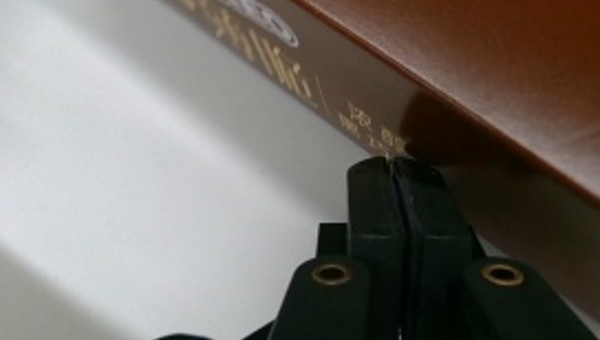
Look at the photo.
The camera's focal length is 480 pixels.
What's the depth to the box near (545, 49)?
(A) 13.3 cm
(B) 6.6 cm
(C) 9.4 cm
(B)
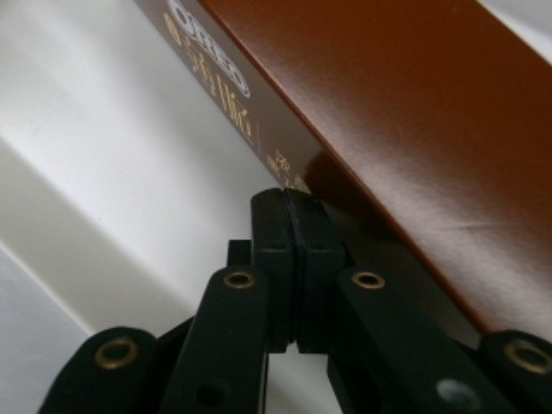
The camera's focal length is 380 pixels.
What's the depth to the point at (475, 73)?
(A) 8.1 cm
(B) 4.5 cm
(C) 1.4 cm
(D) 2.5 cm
(A)
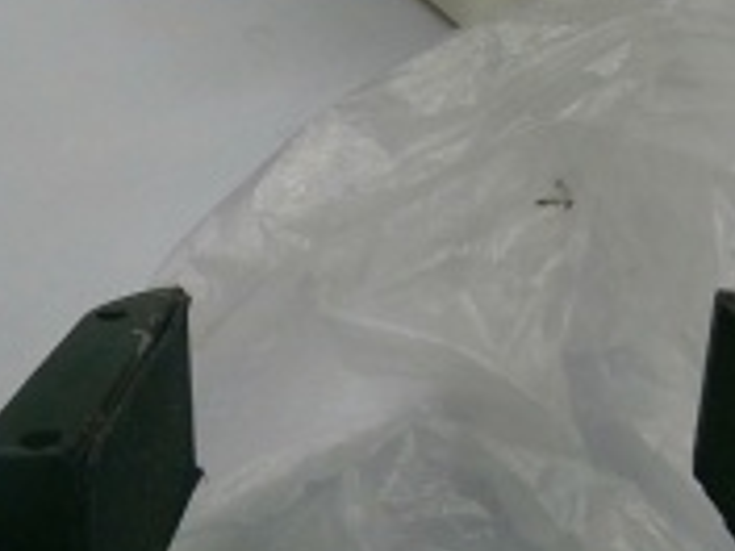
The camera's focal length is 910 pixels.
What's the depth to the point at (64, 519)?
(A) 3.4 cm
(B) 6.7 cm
(B)
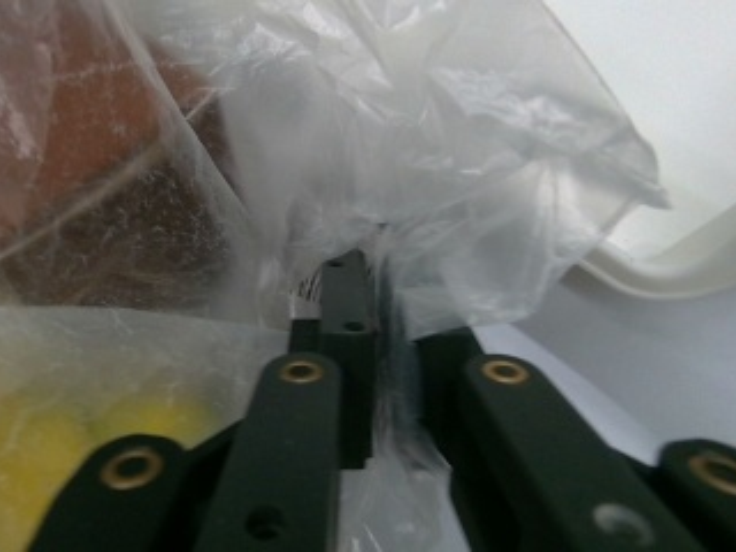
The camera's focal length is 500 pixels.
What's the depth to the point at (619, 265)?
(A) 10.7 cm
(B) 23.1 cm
(A)
